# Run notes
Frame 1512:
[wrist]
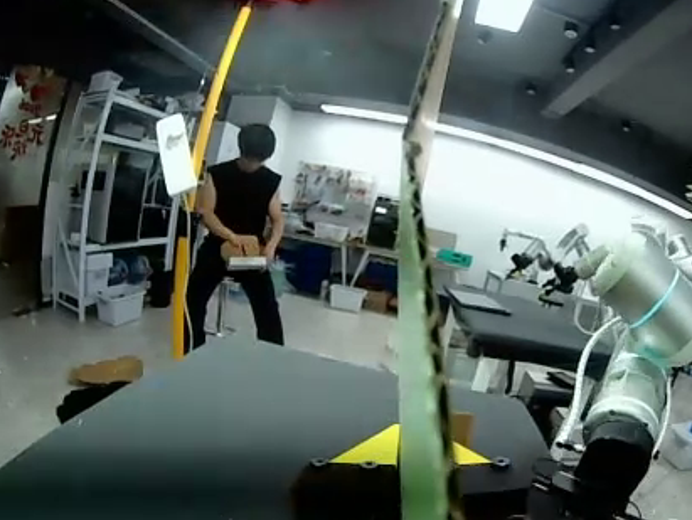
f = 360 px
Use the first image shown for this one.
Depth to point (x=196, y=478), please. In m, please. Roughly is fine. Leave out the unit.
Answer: 0.3
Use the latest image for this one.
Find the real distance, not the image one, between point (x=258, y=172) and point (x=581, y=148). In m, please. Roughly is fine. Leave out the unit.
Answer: 4.4
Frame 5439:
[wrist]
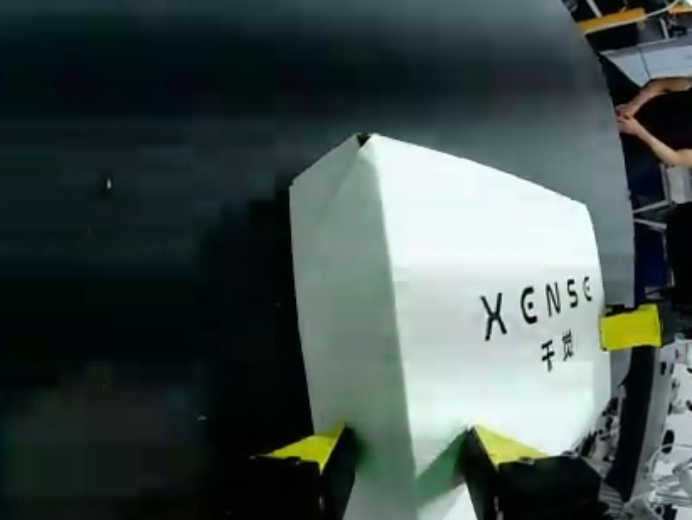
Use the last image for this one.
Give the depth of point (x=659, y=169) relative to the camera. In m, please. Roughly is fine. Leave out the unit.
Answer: 2.9
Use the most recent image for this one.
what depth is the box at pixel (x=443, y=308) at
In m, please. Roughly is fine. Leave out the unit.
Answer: 0.1
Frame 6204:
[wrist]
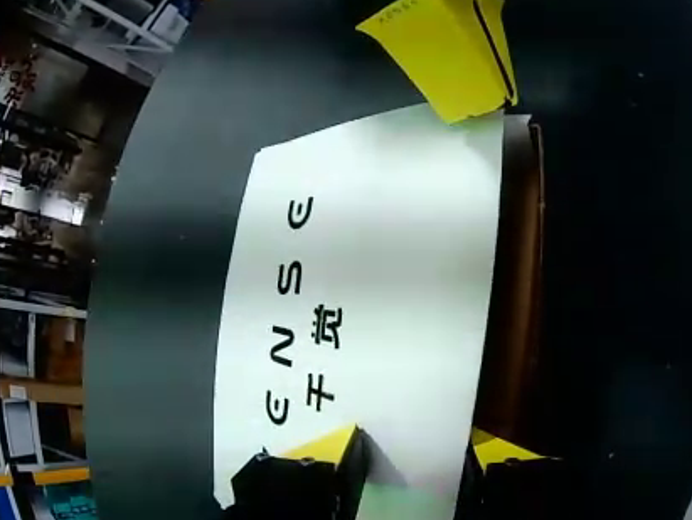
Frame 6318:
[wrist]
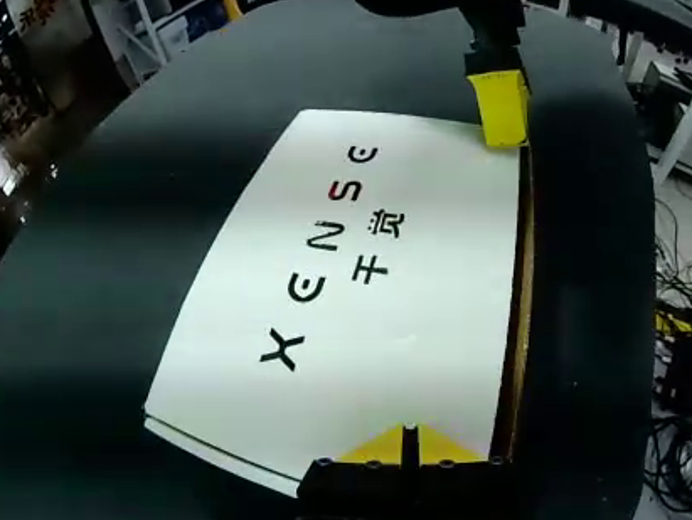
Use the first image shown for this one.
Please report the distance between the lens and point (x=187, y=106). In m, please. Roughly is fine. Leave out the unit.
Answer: 3.4
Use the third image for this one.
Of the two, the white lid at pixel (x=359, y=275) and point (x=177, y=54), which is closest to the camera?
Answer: white lid at pixel (x=359, y=275)
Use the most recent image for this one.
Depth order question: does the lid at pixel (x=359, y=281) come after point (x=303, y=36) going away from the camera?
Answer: Nope
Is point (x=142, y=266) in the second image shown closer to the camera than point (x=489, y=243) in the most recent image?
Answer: Yep
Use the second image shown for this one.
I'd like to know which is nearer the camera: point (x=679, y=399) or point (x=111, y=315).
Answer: point (x=111, y=315)
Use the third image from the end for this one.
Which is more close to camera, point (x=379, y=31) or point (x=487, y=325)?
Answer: point (x=487, y=325)
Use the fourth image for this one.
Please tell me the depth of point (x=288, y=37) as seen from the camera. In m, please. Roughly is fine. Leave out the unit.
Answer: 0.4
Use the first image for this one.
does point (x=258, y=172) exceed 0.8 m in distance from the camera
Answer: Yep
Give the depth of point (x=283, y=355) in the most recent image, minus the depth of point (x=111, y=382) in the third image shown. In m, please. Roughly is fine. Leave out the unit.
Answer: -0.2
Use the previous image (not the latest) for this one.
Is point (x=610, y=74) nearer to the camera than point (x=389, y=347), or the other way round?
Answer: point (x=389, y=347)
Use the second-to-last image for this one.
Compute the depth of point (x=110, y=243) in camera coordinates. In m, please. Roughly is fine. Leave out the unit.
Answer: 0.4
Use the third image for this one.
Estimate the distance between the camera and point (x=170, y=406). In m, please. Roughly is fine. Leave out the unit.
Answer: 0.3
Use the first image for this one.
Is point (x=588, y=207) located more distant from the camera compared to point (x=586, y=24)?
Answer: Yep
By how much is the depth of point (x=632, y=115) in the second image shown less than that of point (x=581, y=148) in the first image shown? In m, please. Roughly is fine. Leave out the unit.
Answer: 2.9
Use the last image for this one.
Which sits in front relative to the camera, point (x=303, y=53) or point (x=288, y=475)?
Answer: point (x=288, y=475)
